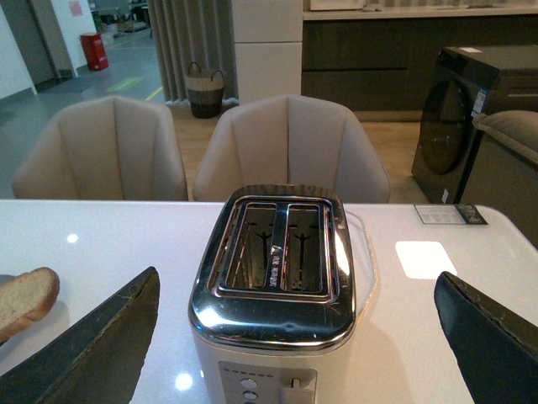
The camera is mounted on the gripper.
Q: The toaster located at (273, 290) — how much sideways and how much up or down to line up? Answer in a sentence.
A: Shift 0.2 inches left and 5.8 inches down.
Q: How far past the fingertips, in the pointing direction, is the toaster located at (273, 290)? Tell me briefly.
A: 5.8 inches along the approach axis.
